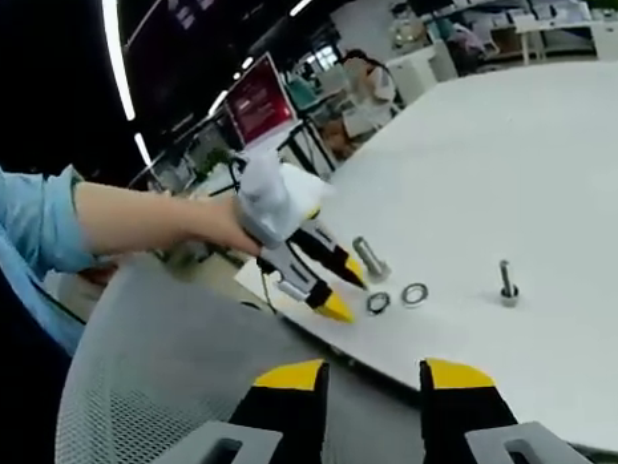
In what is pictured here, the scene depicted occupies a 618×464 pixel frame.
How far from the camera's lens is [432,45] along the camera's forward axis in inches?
124.62

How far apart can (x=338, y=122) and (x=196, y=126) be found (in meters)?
3.027

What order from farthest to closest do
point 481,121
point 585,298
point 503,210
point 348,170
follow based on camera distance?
point 348,170
point 481,121
point 503,210
point 585,298

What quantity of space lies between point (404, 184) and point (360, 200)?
4.06 inches

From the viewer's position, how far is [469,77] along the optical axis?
3.039 feet

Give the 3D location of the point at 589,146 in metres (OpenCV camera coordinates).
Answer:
(0.462, -0.155, 0.280)

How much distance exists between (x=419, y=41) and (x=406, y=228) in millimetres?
4491

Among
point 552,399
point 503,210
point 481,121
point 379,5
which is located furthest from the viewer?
point 379,5

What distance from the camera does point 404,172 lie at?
58.1cm

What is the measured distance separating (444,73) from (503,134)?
390.7 cm

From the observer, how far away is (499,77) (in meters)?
0.752

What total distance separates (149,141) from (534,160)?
5.371m

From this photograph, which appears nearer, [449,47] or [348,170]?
[348,170]

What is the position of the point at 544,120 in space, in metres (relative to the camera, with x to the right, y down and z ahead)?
(0.490, -0.253, 0.412)

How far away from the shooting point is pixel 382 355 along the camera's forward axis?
11.21 inches

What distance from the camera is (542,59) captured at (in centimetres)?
244.5

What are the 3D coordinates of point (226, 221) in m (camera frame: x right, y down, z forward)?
(-0.088, -0.011, 0.292)

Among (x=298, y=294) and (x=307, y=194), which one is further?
(x=298, y=294)

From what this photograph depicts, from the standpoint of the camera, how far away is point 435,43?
312.2 cm

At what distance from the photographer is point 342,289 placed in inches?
16.35

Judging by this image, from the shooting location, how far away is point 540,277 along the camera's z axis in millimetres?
221

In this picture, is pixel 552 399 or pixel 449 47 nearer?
pixel 552 399

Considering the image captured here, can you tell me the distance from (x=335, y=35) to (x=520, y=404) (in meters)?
5.370
